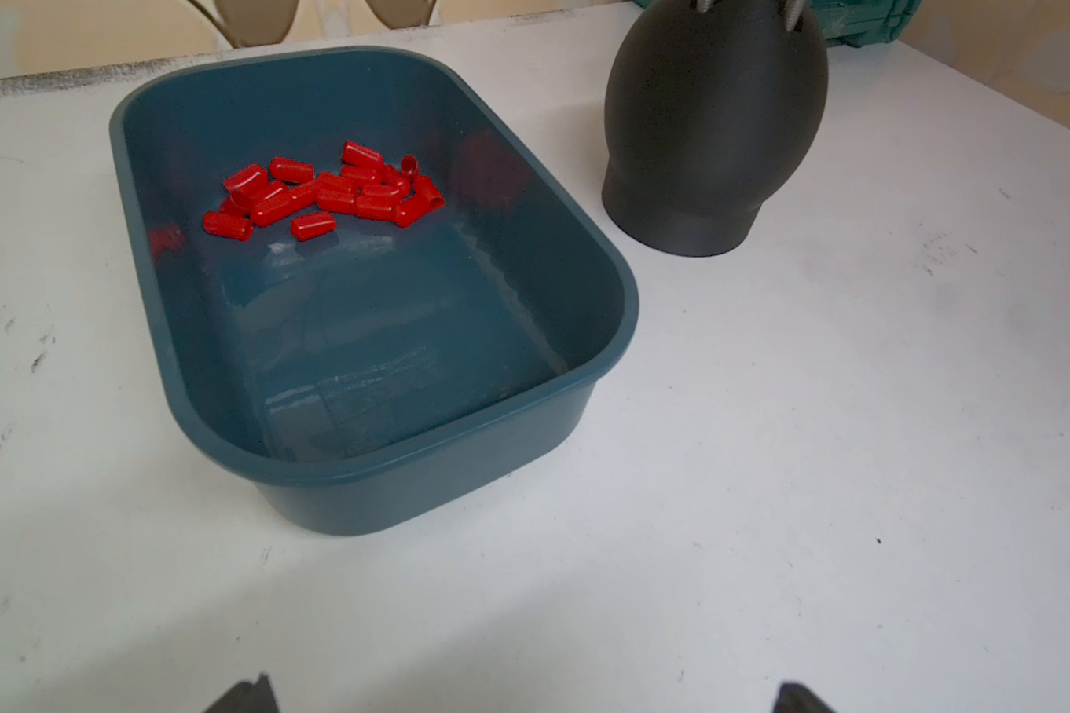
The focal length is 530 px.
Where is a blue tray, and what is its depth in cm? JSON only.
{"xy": [379, 363], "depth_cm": 25.0}
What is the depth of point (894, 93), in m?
0.489
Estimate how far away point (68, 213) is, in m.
0.294
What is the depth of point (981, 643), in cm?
20.2
